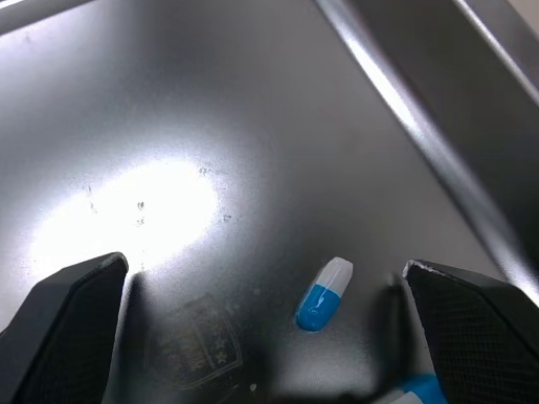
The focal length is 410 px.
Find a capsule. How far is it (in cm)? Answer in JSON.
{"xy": [321, 301], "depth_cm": 10.4}
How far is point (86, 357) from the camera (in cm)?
7.5
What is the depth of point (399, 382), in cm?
10.3
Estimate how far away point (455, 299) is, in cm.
8.0
